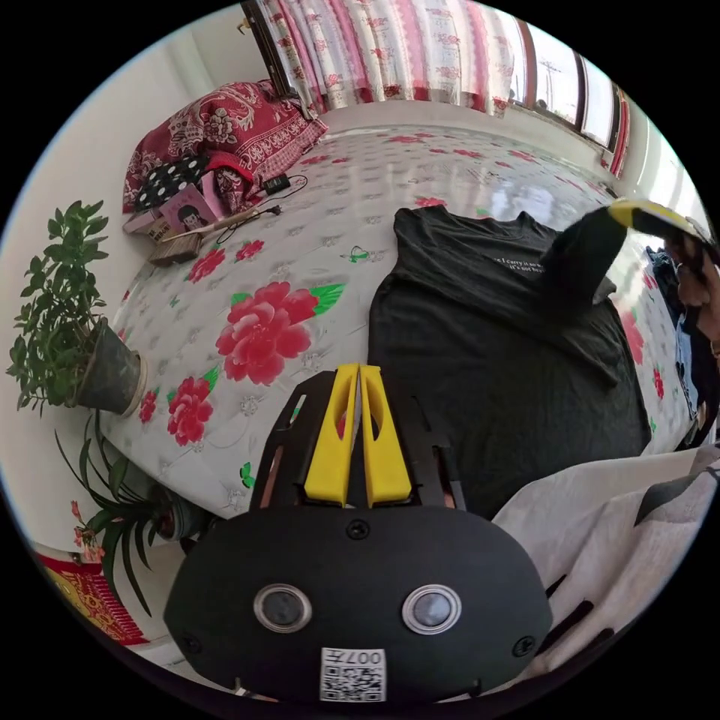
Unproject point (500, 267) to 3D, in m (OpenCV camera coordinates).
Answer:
(0.255, -0.180, 0.312)

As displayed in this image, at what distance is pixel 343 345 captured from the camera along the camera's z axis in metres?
0.300

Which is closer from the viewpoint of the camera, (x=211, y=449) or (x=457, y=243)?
(x=211, y=449)

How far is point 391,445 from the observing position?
0.247 ft

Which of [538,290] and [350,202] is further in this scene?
[350,202]

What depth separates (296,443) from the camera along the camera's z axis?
7.4 centimetres

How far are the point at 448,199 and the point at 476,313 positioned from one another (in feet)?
1.300

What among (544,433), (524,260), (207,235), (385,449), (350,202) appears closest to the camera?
(385,449)

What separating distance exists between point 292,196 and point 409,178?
1.266 feet

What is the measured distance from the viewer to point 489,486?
19.7 cm

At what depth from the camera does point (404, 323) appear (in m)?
0.295

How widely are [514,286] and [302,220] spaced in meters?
0.512

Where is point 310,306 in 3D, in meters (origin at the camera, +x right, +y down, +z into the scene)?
(-0.086, -0.099, 0.336)

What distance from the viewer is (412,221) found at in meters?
0.365

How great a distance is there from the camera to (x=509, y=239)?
0.343m

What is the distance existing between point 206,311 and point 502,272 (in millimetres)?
602

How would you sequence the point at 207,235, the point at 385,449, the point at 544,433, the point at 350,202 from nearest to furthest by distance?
1. the point at 385,449
2. the point at 544,433
3. the point at 350,202
4. the point at 207,235

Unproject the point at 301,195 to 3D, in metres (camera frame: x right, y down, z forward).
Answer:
(-0.198, -0.555, 0.537)

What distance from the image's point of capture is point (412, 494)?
2.42 inches

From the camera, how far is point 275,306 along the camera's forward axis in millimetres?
348

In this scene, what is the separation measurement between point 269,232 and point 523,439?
68.5cm

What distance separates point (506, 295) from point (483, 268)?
6.7 cm

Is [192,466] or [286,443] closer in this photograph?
[286,443]
